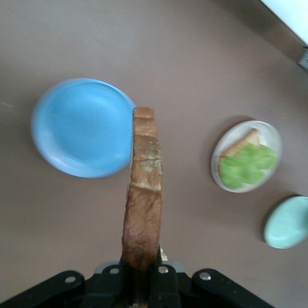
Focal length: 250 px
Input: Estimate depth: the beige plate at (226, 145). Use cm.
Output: 62.6 cm
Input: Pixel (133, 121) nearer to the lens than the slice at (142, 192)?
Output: no
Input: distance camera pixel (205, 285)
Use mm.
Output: 102 mm
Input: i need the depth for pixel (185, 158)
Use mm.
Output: 614 mm
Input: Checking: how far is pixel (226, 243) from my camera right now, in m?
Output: 0.777 m
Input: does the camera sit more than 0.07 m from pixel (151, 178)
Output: yes
